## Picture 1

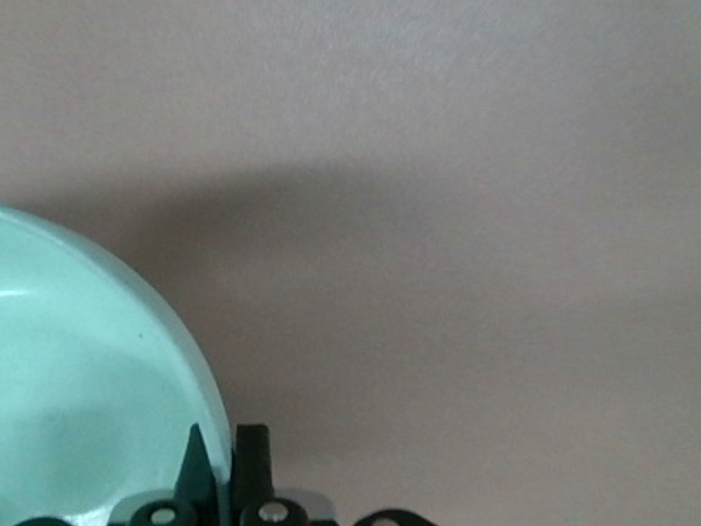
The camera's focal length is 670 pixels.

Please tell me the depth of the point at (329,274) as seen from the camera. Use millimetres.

234 millimeters

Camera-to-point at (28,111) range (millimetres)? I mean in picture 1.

212 millimeters

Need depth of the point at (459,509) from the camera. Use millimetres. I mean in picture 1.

255 millimeters

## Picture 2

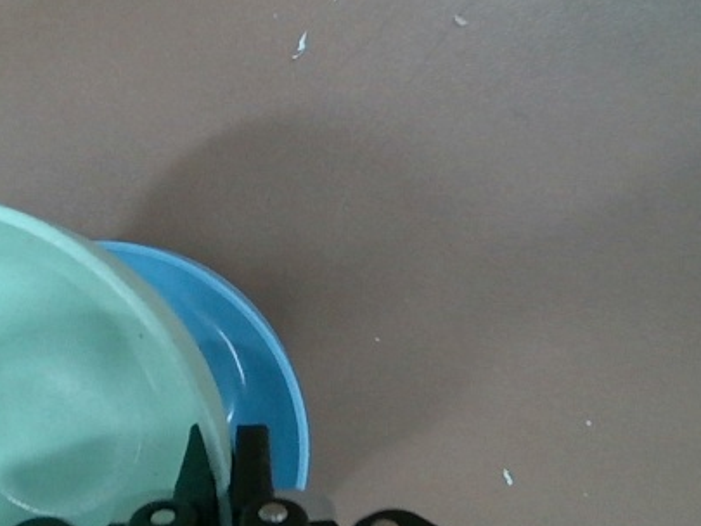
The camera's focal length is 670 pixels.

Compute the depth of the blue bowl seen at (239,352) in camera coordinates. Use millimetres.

247 millimeters

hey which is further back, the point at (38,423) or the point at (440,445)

the point at (440,445)

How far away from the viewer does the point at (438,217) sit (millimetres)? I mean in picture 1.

234 millimeters

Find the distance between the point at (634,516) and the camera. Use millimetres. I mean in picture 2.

274 millimeters

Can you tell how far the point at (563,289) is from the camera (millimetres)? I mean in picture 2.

261 millimeters

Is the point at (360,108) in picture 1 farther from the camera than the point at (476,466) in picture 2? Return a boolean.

false

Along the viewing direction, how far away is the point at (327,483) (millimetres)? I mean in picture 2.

276 millimeters

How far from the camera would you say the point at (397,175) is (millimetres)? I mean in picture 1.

230 millimeters

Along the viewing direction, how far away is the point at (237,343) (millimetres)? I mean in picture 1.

236 millimeters

